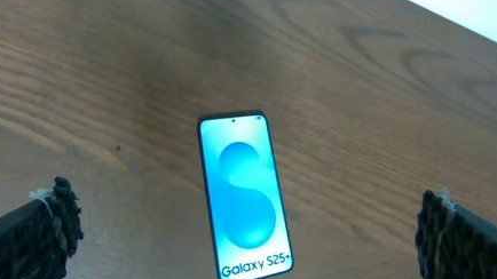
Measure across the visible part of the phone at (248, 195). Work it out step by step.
Physical size ~ 7.4 cm
Opposite edges: (207, 202), (280, 190)
Size in the image = sqrt((280 - 207)**2 + (202 - 190)**2) = 74 px
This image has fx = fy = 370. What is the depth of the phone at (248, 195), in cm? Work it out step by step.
Distance from the camera = focal length * physical size / size in the image = 370 * 7.4 / 74 = 37.0 cm
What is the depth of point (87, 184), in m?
0.33
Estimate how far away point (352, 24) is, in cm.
50.1
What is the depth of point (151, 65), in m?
0.39
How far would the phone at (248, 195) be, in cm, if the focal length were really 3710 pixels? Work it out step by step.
Distance from the camera = focal length * physical size / size in the image = 3710 * 7.4 / 74 = 371.0 cm
